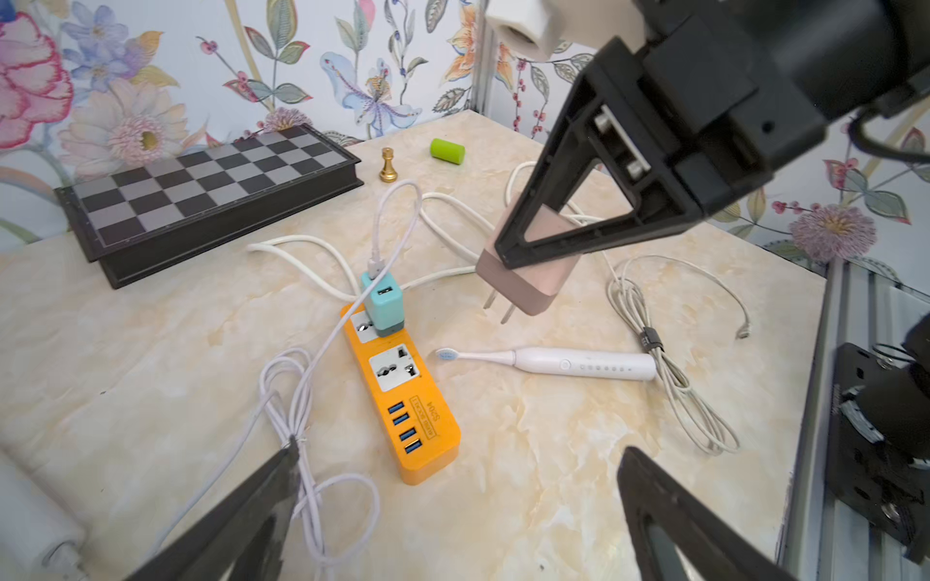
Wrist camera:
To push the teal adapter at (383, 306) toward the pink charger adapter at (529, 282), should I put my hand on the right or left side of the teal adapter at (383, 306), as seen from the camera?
Left

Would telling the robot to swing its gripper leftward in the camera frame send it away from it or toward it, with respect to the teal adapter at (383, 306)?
Toward it

